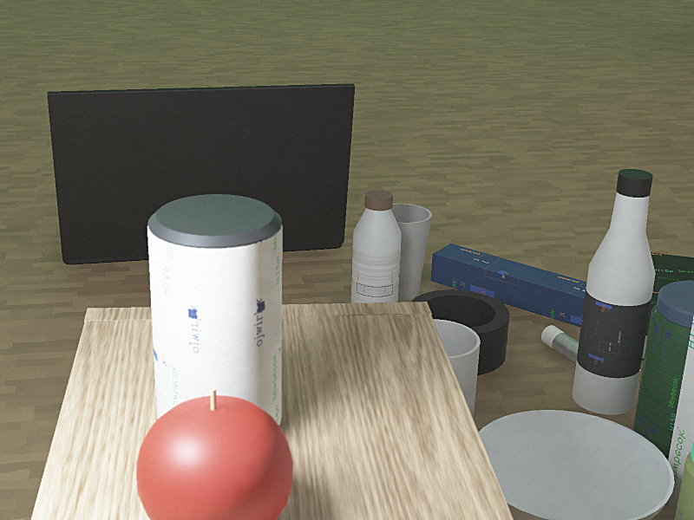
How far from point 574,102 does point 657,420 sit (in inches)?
49.38

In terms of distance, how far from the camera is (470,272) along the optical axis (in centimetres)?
123.8

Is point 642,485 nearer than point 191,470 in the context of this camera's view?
No

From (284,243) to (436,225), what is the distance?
231 mm

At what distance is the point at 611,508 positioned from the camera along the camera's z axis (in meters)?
0.862

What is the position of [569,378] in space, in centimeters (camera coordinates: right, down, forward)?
(22.5, 12.0, 106.8)

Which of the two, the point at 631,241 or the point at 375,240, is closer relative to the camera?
the point at 631,241

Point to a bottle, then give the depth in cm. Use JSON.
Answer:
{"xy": [617, 304], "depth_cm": 96.0}

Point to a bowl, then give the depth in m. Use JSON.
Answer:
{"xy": [575, 467], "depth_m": 0.909}

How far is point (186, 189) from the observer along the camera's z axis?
1.269 metres

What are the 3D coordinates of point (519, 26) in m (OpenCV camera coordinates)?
(0.458, -0.622, 2.810)

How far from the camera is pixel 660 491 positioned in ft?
2.765

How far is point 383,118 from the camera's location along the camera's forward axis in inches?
76.40

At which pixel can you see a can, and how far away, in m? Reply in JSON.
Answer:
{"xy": [217, 300], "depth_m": 0.504}

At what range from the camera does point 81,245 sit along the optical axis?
127.8 cm

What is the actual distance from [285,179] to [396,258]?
0.218 meters

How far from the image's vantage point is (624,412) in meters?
1.008

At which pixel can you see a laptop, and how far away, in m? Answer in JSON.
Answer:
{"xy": [198, 154], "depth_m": 1.248}

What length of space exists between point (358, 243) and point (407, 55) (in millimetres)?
1391

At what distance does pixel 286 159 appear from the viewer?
1.277m

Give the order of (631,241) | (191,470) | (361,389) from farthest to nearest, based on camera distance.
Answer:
(631,241), (361,389), (191,470)
